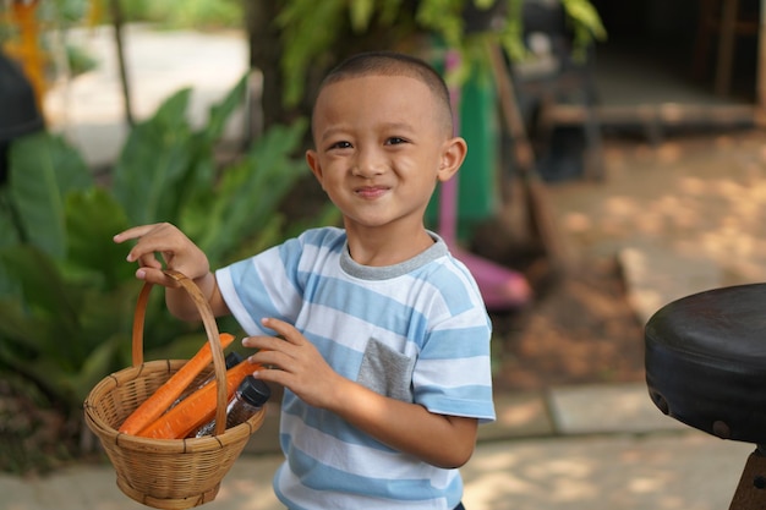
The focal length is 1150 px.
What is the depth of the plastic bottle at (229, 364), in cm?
210.9
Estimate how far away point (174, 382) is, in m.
2.051
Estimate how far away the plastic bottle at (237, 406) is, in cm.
200.6
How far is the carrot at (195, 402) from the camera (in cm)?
200.0
